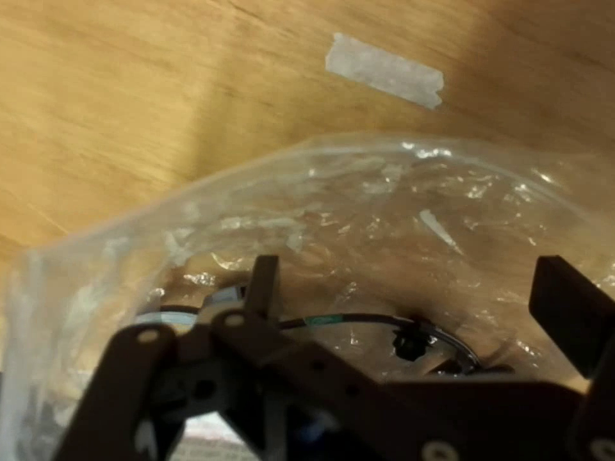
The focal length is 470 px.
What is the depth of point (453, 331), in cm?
22.2
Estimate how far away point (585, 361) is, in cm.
13.2
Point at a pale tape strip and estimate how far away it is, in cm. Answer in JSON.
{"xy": [385, 70], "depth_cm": 16.0}
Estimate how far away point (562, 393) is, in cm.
9.2
